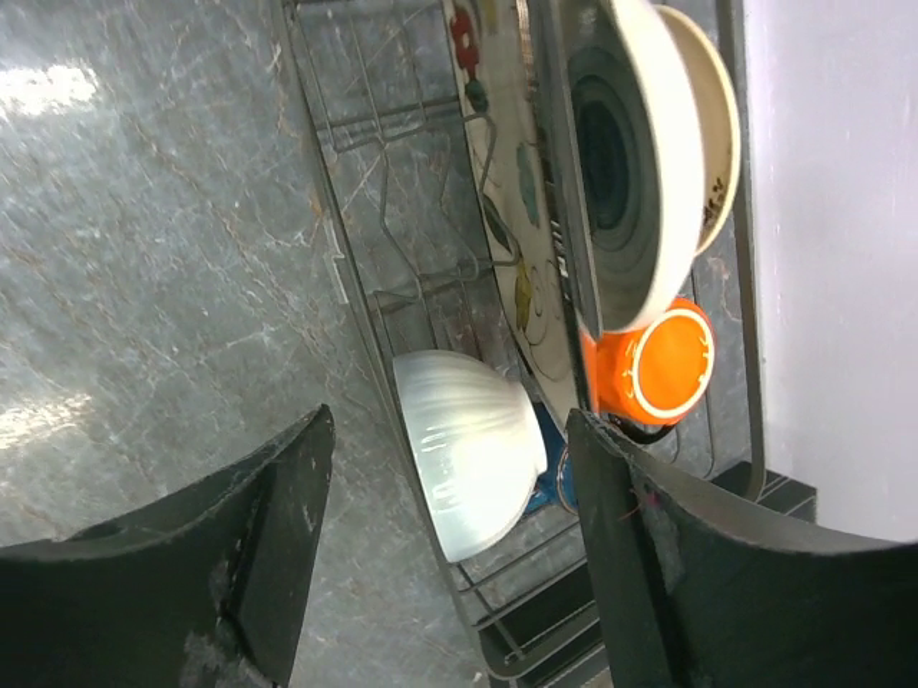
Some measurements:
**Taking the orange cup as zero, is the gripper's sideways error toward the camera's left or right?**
Left.

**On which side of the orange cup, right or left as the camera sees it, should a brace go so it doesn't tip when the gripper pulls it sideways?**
Left.

